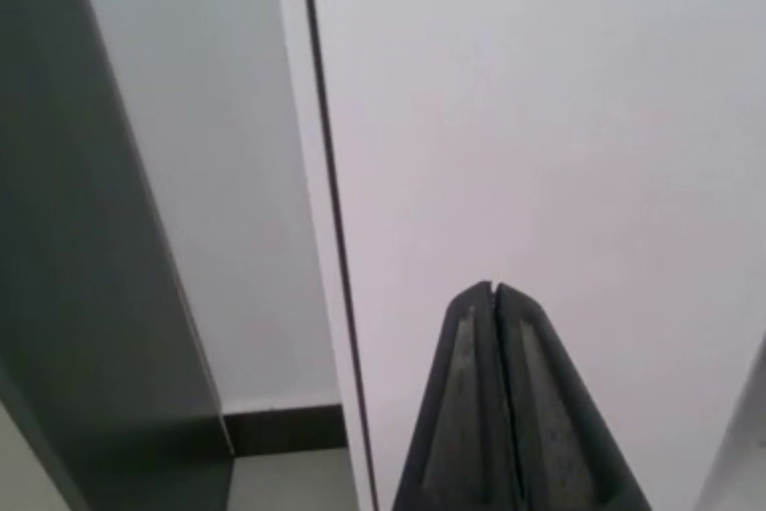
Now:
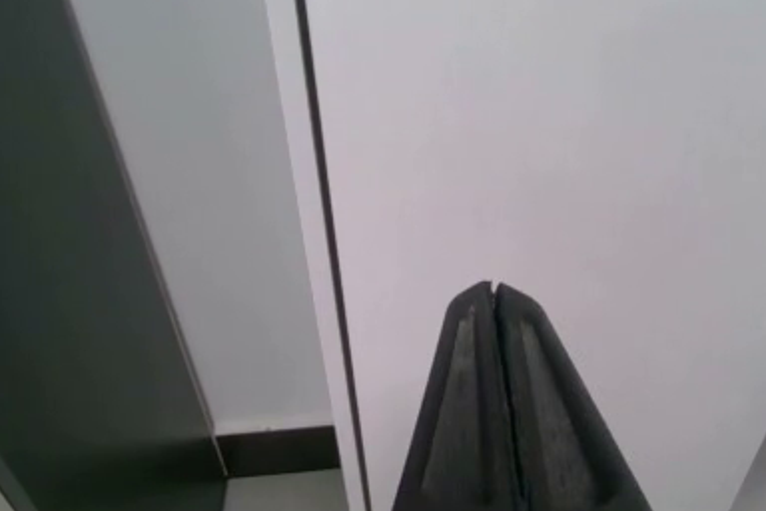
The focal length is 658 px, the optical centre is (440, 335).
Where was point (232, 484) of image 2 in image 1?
[239, 462]
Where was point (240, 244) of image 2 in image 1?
[245, 229]
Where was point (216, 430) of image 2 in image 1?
[223, 409]
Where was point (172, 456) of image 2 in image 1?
[182, 431]
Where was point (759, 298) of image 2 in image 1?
[727, 261]
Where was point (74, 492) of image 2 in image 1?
[94, 455]
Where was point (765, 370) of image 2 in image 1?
[737, 331]
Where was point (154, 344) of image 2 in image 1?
[164, 324]
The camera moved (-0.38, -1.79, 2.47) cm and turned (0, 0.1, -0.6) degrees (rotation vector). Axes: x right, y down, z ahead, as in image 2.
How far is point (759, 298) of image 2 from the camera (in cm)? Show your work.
In image 1: (727, 261)
Lens distortion: small
Corrected for the turn = (727, 261) rotated by (0, -0.1, 0.6) degrees = (726, 264)
Disparity in y = 264 - 298 = -34 px
Pixels from centre = 264 - 335 = -71 px
Depth = (focal length * move down - pixels from centre * move ahead) / disparity = (658 * (-1.79) - (-71) * 2.47) / (-34) = (-1177.82 - (-175.37)) / (-34) = -1002.45 / (-34) = 29.5 cm
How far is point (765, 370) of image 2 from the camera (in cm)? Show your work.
In image 1: (737, 331)
Lens distortion: small
Corrected for the turn = (737, 331) rotated by (0, -0.1, 0.6) degrees = (736, 334)
Disparity in y = 334 - 370 = -36 px
Pixels from centre = 334 - 335 = -1 px
Depth = (focal length * move down - pixels from centre * move ahead) / disparity = (658 * (-1.79) - (-1) * 2.47) / (-36) = (-1177.82 - (-2.47)) / (-36) = -1175.35 / (-36) = 32.6 cm
